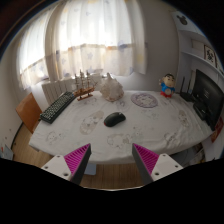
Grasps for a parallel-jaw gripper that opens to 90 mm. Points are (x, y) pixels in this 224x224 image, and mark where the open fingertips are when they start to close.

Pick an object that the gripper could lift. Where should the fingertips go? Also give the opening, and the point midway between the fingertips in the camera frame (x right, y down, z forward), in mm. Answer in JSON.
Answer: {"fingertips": [[105, 117], [115, 126]], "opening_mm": 90, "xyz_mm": [-10, 53, 469]}

